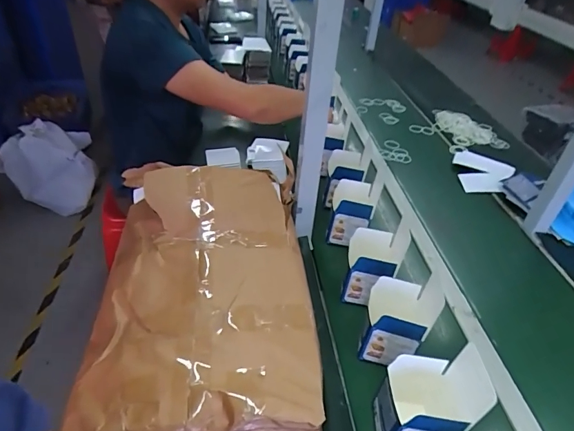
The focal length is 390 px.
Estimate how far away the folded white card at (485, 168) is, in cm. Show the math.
Endpoints: (453, 155), (512, 175)
True size ≈ 18.4 cm
Size in the image = √((512 - 453)² + (175 - 155)²) = 62 px
Distance from the camera = focal length × true size / size in the image = 390 × 18.4 / 62 = 115.7 cm
